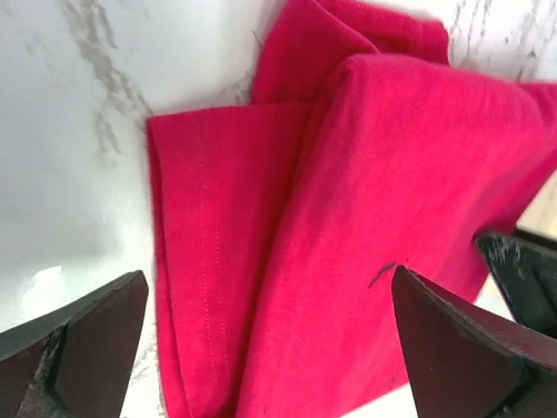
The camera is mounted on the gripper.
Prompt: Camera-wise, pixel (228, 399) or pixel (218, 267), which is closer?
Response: pixel (218, 267)

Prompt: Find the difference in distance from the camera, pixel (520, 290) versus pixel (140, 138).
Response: ~12.5 centimetres

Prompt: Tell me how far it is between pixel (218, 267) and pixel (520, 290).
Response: ~20.0 centimetres

